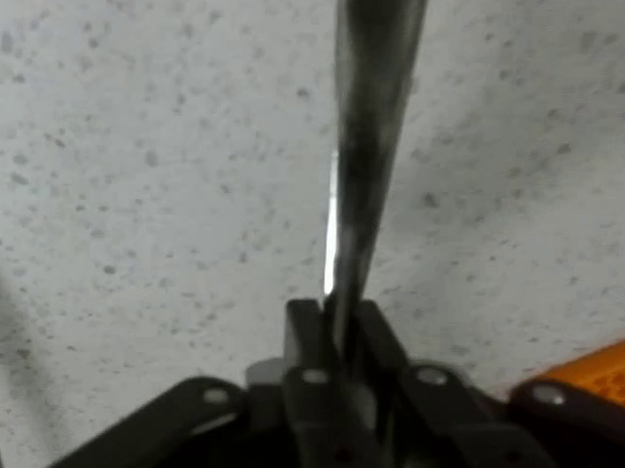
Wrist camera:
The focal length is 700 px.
> Is the white counter at pixel (159, 96) at less than 0.08 meters from the camera? Write 1 for yes and 0 for no. Answer "absent" if you can't see it.
0
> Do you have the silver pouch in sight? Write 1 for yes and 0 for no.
0
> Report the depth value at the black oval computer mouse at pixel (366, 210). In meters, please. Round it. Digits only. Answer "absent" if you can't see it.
absent
